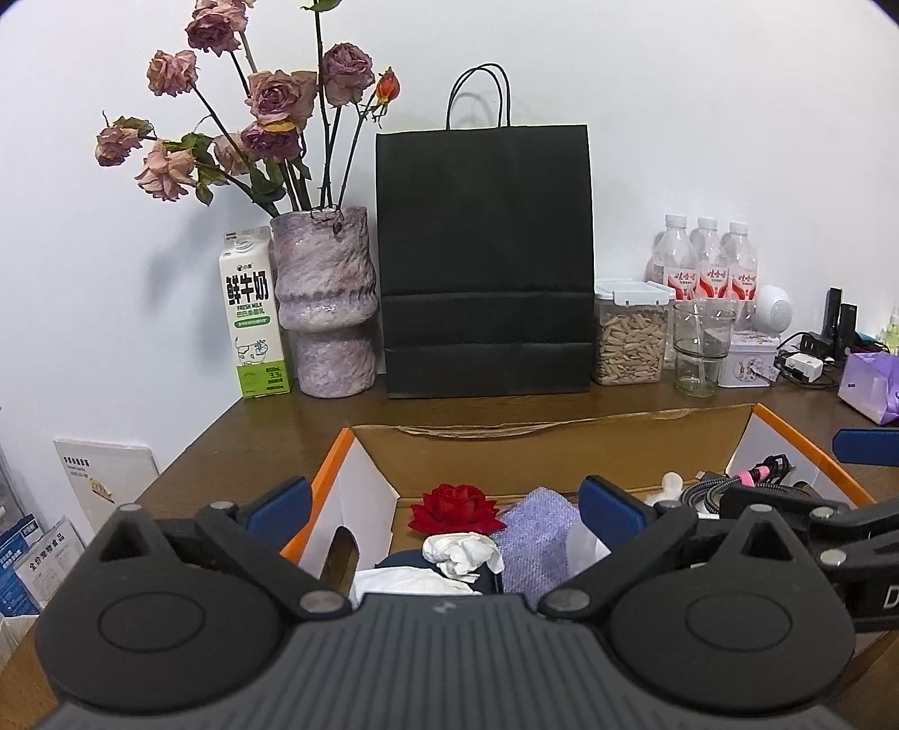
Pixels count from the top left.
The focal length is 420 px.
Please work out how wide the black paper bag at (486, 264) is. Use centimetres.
The span of the black paper bag at (486, 264) from edge to edge is 25.7 centimetres.
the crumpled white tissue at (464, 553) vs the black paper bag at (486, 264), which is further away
Comparing how far the crumpled white tissue at (464, 553) and the black paper bag at (486, 264) are from the camera, the farther is the black paper bag.
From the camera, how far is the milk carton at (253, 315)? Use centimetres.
From the lens, the milk carton at (253, 315) is about 52.5 centimetres away.
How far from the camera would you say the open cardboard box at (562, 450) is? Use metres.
The open cardboard box at (562, 450) is at a depth of 0.299 metres.
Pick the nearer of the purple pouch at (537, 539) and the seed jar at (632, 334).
In this photo, of the purple pouch at (537, 539) and the seed jar at (632, 334), the one closer to the camera is the purple pouch.
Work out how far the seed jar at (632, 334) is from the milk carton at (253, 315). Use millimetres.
The direct distance between the seed jar at (632, 334) and the milk carton at (253, 315) works out to 502 millimetres.
